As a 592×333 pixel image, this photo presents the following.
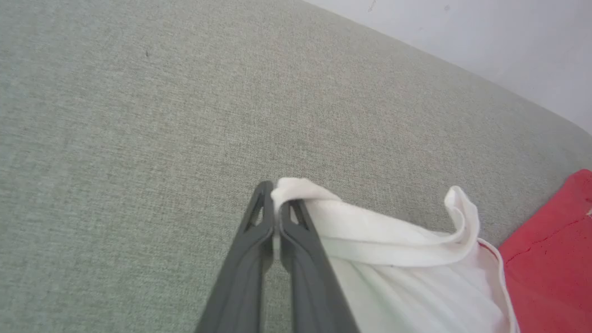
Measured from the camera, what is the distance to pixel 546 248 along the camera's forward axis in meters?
0.217

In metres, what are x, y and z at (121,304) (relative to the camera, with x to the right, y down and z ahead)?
(-0.072, 0.057, 0.111)

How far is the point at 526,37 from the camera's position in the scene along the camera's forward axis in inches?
20.62

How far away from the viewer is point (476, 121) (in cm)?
29.2

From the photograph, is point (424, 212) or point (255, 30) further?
point (255, 30)

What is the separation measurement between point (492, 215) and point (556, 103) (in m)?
0.693

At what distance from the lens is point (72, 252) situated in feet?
0.368

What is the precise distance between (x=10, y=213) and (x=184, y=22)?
0.176m

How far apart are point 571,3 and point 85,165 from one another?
0.747 meters

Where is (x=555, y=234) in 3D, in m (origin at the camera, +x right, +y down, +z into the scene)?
(0.215, 0.056, 0.229)

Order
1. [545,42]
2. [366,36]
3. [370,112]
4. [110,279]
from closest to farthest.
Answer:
[110,279], [370,112], [366,36], [545,42]

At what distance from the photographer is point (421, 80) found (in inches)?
11.94

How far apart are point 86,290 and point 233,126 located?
0.107m

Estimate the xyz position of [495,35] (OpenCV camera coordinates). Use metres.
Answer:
(0.390, -0.257, 0.523)

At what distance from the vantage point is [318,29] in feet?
0.960

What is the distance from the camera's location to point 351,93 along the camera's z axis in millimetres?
237

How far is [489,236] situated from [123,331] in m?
0.229

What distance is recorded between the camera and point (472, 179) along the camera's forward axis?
229 millimetres

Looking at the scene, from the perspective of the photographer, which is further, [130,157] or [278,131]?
[278,131]

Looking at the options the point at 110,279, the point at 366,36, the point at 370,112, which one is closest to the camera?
the point at 110,279

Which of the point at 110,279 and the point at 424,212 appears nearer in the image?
the point at 110,279

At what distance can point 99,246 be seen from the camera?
4.59 inches

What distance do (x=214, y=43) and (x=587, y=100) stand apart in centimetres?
89.5
